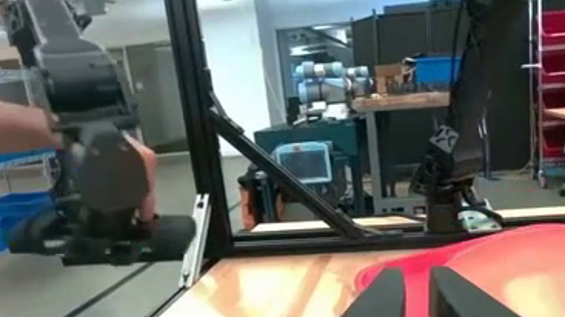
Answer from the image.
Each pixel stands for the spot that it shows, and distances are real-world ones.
Q: Can you estimate how far the point at (17, 280) is from the point at (128, 291)? Reply in plain English.
A: ~0.81 m
Q: I need the actual distance from the point at (319, 271) to the point at (536, 108), not the on-screen one. Reply in plain English.
A: I'd say 3.82 m.
Q: How far from the camera would you say the point at (319, 271) is? Reply in plain English.
A: Approximately 0.67 m.
Q: Which is closer to the camera if you compare the point at (431, 25) and the point at (413, 268)? Reply in plain English.
A: Pretty sure it's the point at (413, 268).
Q: What distance is there between the point at (393, 237) and the point at (431, 25)? Reply in plain English.
A: The distance is about 3.36 m.
Q: How far away from the viewer does the point at (536, 108) sit? Reply in plain English.
A: It's about 3.85 m away.
Q: Tell me the distance from the camera to the point at (128, 291). Reply in plain English.
A: 2.87 m.
Q: The point at (17, 280) and the point at (393, 237): which of them is farther from the lens? Reply in plain English.
A: The farther one is the point at (17, 280).
